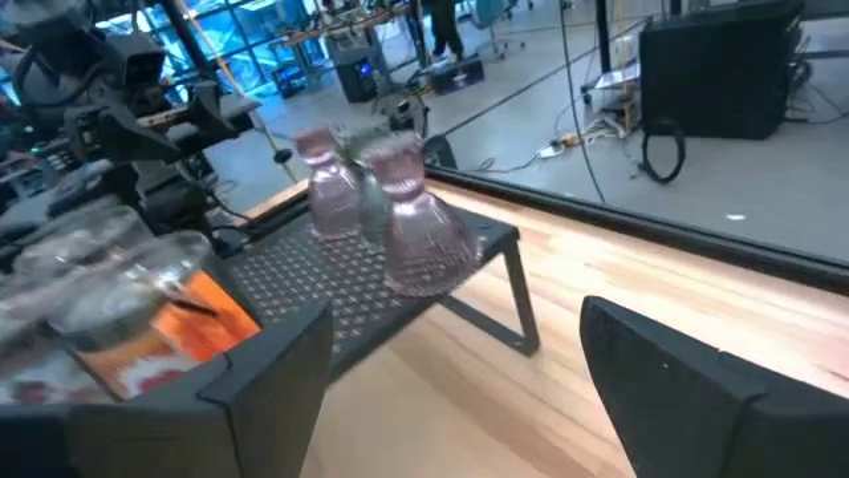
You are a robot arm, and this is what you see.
1. How much further along its pointing direction must the tool tip go to reach the level of the black perforated tray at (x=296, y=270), in inches? Format: JSON
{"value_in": 9.2}
2. how much left or right till im lined up with the black perforated tray
Report lengths in inches. Format: JSON Count right as positive.
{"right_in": -4.6}
